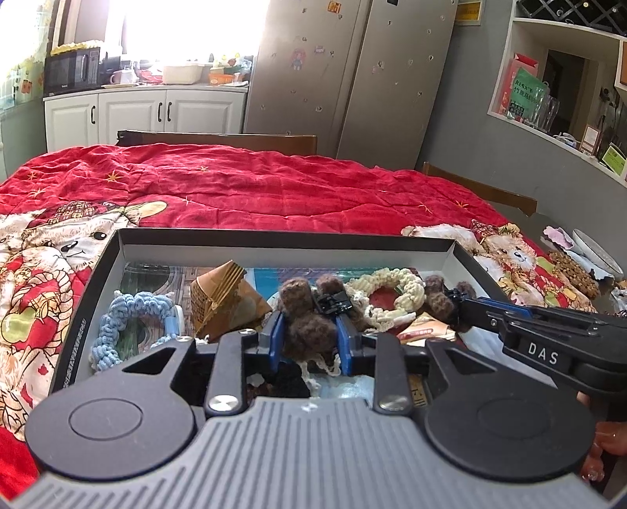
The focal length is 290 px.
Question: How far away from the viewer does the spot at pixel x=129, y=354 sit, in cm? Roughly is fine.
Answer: 14 cm

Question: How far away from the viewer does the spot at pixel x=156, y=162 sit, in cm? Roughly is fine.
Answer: 39 cm

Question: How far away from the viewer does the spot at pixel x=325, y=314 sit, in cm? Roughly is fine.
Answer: 16 cm

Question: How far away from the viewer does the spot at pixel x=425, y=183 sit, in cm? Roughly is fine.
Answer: 55 cm

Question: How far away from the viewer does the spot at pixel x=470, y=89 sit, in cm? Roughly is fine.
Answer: 111 cm

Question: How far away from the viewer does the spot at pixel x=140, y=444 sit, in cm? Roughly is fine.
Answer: 4 cm

